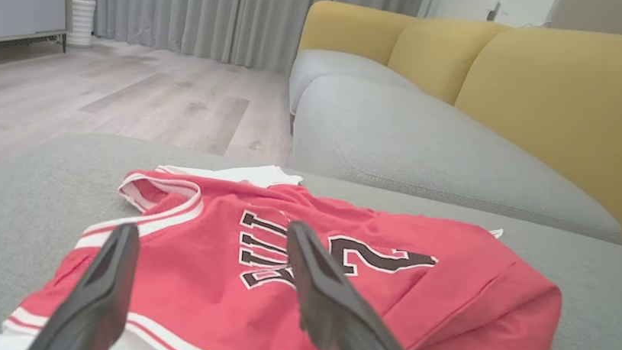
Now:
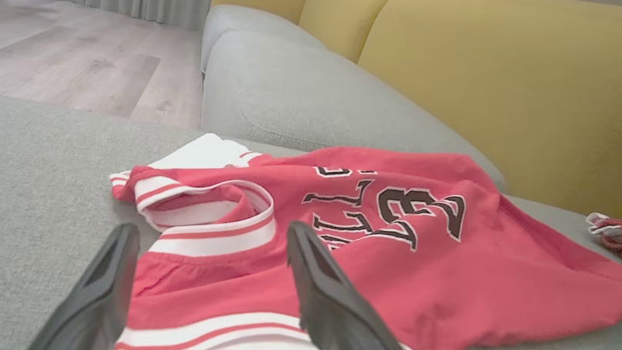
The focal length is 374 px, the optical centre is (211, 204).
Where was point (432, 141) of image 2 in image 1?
[541, 189]
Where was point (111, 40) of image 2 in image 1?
[205, 84]
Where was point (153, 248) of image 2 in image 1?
hidden
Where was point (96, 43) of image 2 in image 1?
[191, 87]
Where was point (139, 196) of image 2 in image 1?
hidden
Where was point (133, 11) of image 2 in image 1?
[224, 57]
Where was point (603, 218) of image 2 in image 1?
out of view
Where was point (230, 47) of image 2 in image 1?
[324, 92]
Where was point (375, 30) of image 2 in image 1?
[474, 73]
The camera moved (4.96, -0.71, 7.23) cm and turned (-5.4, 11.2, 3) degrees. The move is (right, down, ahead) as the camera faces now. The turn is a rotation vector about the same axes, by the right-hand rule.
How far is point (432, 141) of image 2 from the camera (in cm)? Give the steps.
Match in image 1: (541, 189)
Lens distortion: too large to triangulate
Depth ≈ 70.4 cm
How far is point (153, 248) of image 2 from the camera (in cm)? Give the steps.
Match in image 1: hidden, so can't triangulate
Depth ≈ 21.7 cm
